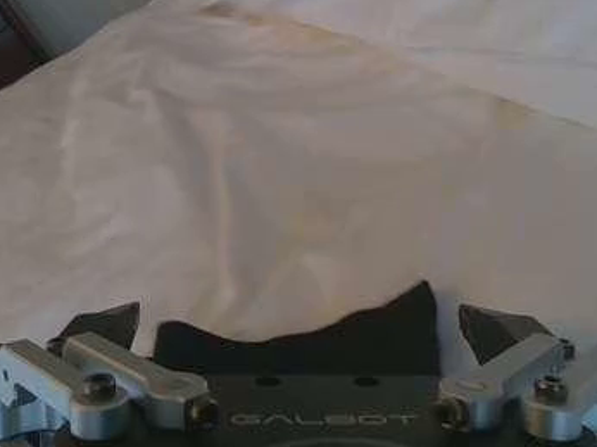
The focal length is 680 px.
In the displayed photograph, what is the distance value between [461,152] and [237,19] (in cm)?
57.0

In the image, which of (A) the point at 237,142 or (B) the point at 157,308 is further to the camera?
(A) the point at 237,142

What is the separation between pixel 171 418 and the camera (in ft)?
0.402

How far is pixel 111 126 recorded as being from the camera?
2.118 ft

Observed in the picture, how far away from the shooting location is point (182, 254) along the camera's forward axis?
16.19 inches

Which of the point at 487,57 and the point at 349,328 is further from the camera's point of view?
the point at 487,57

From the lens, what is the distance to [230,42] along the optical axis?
75.8cm

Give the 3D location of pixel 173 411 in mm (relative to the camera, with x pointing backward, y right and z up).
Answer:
(-122, -22, -33)

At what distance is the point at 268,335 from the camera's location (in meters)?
0.310

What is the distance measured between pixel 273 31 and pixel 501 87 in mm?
419

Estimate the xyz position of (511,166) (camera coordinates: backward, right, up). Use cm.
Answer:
(-31.6, 9.8, 2.7)

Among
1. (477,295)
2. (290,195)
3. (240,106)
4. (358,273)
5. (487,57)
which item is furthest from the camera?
(240,106)

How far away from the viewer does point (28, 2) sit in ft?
10.133

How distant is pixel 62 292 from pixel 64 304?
0.055 feet

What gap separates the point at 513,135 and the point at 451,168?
0.112 feet

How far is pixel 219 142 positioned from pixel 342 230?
7.23 inches

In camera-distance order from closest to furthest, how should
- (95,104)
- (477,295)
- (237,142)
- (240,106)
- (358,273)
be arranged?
1. (477,295)
2. (358,273)
3. (237,142)
4. (240,106)
5. (95,104)

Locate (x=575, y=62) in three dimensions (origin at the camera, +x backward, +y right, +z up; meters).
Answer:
(-0.296, 0.121, 0.071)

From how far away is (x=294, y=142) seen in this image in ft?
1.500

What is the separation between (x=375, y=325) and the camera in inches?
10.86

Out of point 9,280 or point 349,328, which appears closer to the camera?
point 349,328

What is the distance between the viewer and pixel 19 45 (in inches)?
107.76

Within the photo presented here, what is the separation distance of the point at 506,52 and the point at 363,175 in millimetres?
101
